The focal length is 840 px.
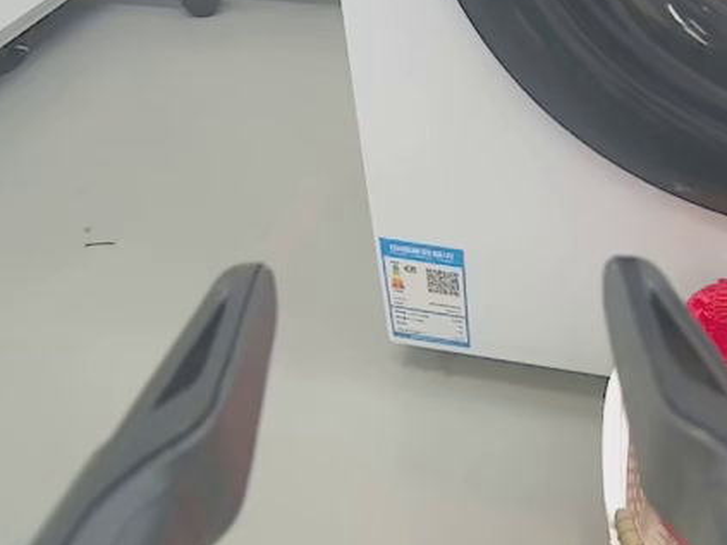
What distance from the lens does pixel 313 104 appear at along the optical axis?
0.914 meters

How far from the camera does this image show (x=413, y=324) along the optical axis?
62.6 centimetres

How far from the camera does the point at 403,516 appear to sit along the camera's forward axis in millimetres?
520

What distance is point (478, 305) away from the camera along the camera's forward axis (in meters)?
0.601
